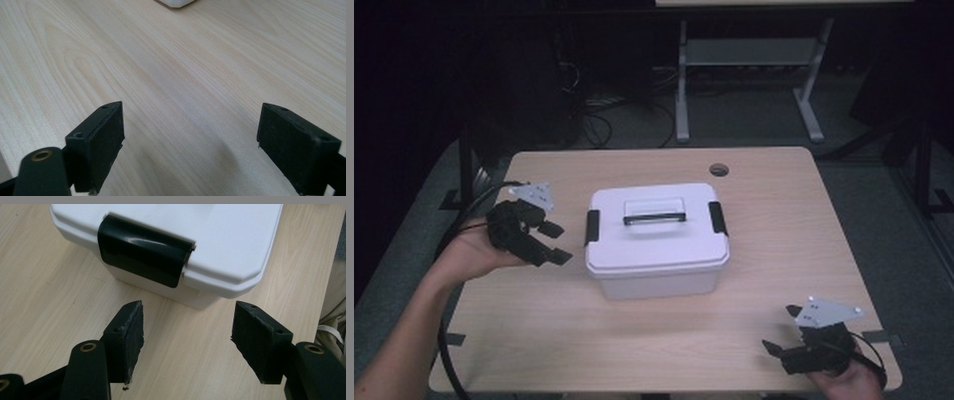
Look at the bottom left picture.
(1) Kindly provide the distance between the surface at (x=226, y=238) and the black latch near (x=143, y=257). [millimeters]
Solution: The distance is about 63 mm.
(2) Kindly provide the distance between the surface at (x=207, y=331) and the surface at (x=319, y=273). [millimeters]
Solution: The distance is about 211 mm.
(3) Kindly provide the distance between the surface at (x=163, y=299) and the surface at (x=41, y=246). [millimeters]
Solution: The distance is about 219 mm.
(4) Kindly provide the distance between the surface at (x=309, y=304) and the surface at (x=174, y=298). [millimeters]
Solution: The distance is about 210 mm.
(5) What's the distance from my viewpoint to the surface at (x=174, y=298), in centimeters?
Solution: The camera is 25.4 cm from the surface at (x=174, y=298).
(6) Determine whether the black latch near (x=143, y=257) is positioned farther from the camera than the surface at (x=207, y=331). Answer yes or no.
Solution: no
